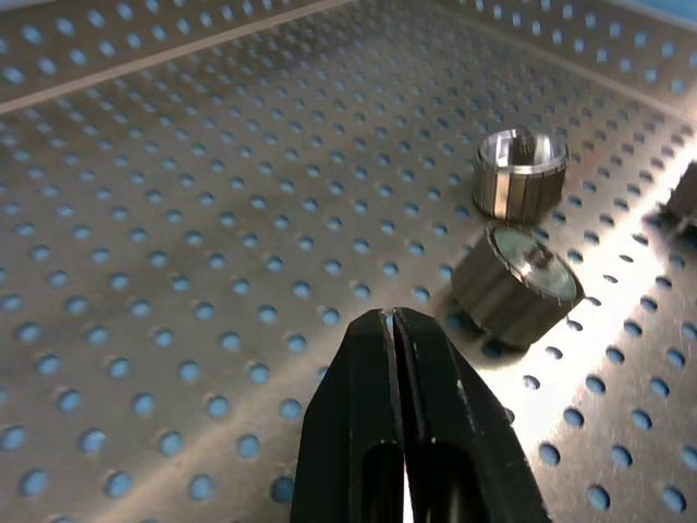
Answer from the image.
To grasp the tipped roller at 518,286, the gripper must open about 1.4 inches.
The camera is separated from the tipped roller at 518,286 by 5.1 inches.
